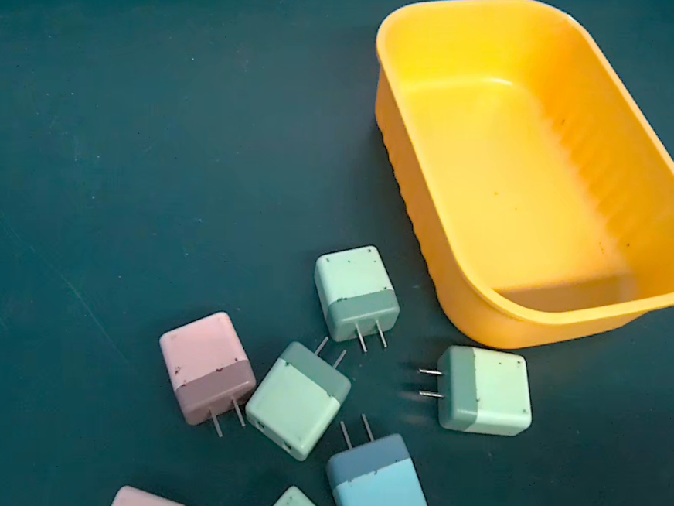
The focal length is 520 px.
### Determine whether the orange-yellow box at [538, 148] or the plugs at [298, 400] is closer to the camera. Use a full sentence.
Of the two, the orange-yellow box at [538, 148] and the plugs at [298, 400], the one nearest the camera is the plugs.

### Give the depth of the desk at [73, 131] relative to the camera. A rough figure will do. Use a full sentence.
The desk at [73, 131] has a depth from the camera of 36cm.

### Compute the depth of the point at [406, 343] in camera coordinates. A rough figure will do. Use a full sentence.
From the look of it, the point at [406, 343] is 31cm from the camera.

### whats closer to the camera the point at [6, 152] or the point at [281, 437]
Use a full sentence.
Comparing the point at [6, 152] with the point at [281, 437], the nearer to the camera is the point at [281, 437].

### I'd like the distance from the camera to the point at [66, 104]. A rough figure will do. Use a full sentence.
In camera coordinates, the point at [66, 104] has a depth of 37cm.

### What's the camera depth reading for the point at [421, 181]? A rough figure will do. Use a full sentence.
Along the camera's viewing axis, the point at [421, 181] is 30cm out.

